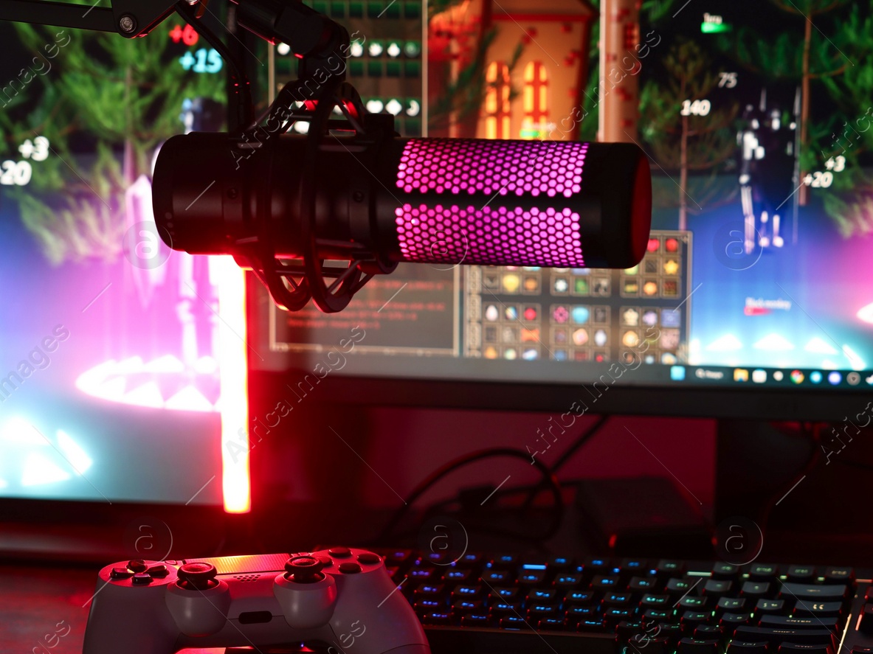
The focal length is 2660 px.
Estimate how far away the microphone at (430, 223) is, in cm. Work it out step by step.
Edge pixels: (154, 220), (647, 230)
True size parallel to the image plane ~ 21.3 cm
Apparent size = sqrt((647 - 154)**2 + (230 - 220)**2) = 493 px
Distance from the camera = focal length * true size / apparent size = 2660 * 21.3 / 493 = 114.9 cm
